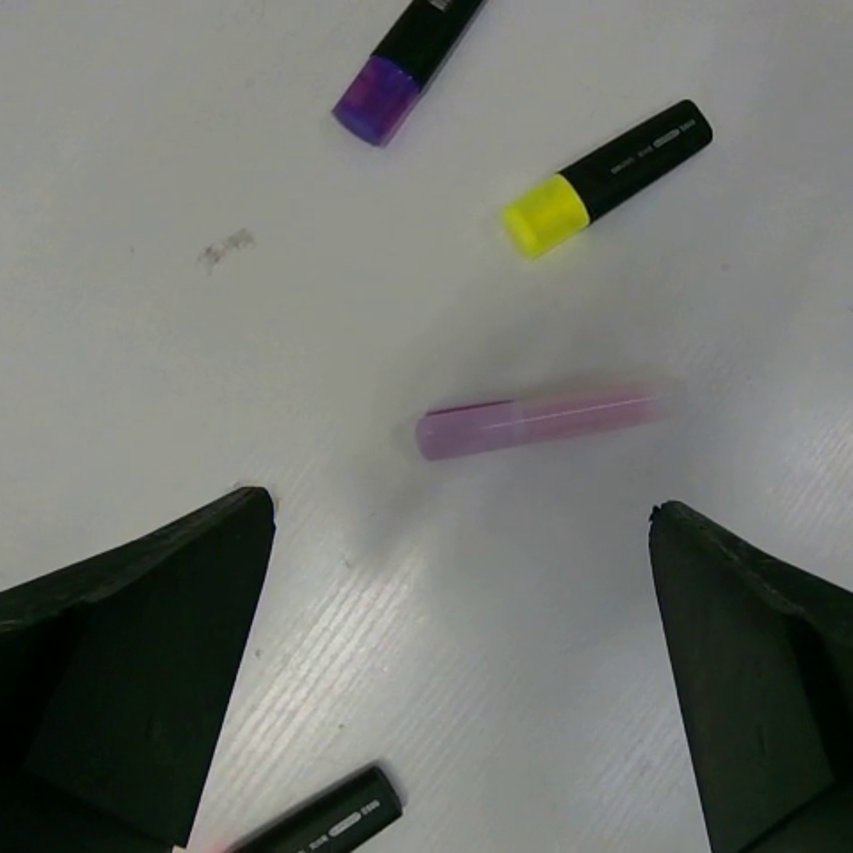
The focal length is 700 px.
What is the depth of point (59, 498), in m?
0.30
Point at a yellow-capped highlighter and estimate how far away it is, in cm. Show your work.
Location: (633, 160)
Opposite edges: (513, 239), (700, 114)
Span in pixels = √((700 − 513)² + (239 − 114)²) = 225 px
Physical span ≈ 10.6 cm
Depth = focal length × physical span / span in pixels = 700 × 10.6 / 225 = 33.0 cm
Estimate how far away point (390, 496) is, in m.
0.31
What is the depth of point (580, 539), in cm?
31.2
